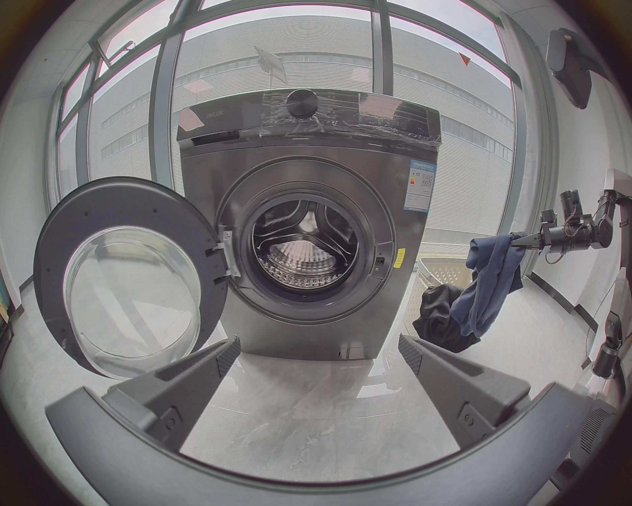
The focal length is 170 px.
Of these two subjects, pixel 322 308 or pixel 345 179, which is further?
pixel 322 308

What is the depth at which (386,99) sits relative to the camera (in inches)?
9.85

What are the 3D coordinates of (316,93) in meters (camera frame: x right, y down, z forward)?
(0.003, -0.301, 0.253)

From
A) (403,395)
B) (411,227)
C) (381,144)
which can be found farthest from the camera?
(403,395)

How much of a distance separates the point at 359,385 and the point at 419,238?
1.800ft

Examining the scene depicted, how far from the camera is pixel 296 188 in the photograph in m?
0.346

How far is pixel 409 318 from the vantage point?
0.716m

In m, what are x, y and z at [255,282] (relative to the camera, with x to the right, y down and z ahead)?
(-0.161, 0.086, 0.449)

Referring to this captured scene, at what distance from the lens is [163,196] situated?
0.239 metres

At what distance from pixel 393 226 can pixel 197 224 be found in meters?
0.423

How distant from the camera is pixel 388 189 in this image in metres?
0.330

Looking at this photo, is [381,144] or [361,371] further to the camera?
[361,371]

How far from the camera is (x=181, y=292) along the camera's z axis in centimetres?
27.6

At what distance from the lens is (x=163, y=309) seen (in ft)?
0.887

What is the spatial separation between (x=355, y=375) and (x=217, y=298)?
1.841 ft

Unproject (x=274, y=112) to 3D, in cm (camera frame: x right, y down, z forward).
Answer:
(-7.8, -26.4, 26.7)

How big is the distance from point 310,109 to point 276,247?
1.775ft

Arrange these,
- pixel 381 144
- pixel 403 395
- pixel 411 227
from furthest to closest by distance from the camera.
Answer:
1. pixel 403 395
2. pixel 411 227
3. pixel 381 144

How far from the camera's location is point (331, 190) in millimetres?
344

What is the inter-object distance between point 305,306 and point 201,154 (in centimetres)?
46.6

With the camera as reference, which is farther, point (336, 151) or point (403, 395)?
point (403, 395)

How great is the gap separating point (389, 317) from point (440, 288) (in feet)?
0.710

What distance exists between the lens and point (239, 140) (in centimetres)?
29.2
